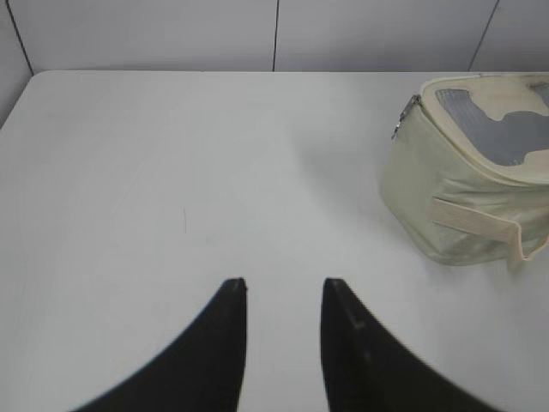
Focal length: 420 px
Query: Test item: indicate whether the bag at (467,189) is located left or right of the gripper.
Result: right
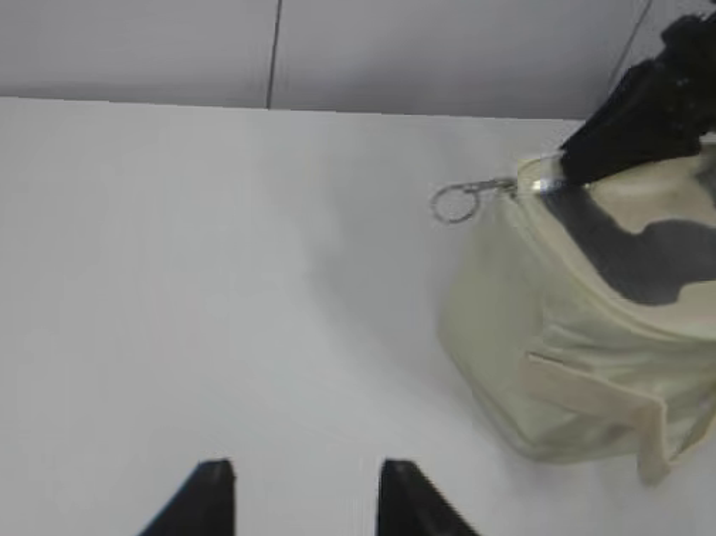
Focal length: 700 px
Query: Test item: indicate whether the bag at (589,346) is located left or right of the gripper.
Result: right
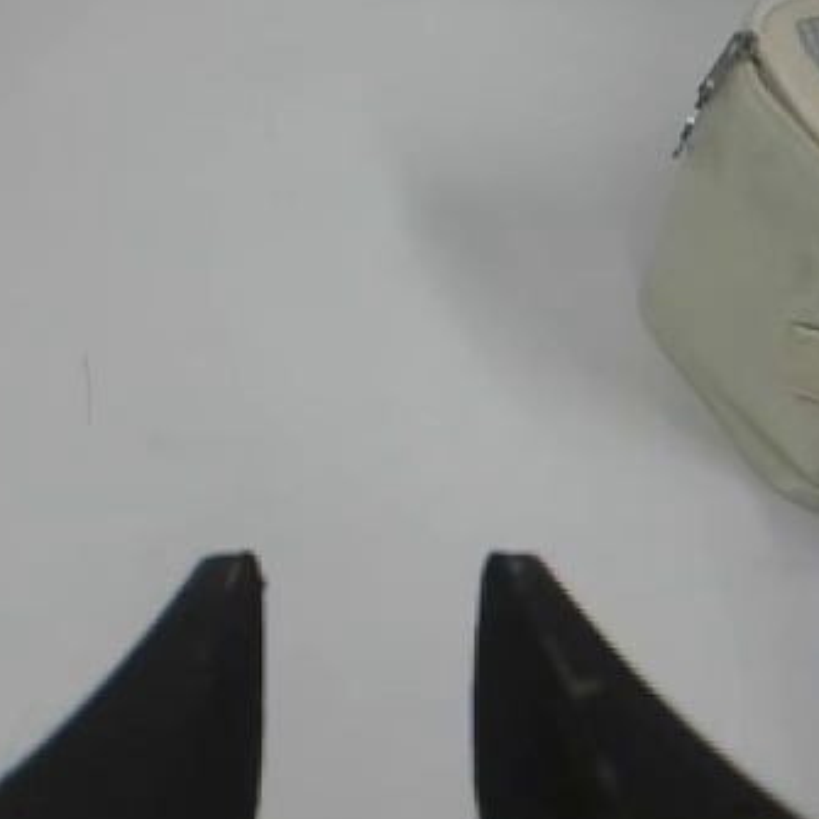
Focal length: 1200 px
Query: Test item: indicate whether the pulls at (715,77) is located left or right of the gripper.
Result: right
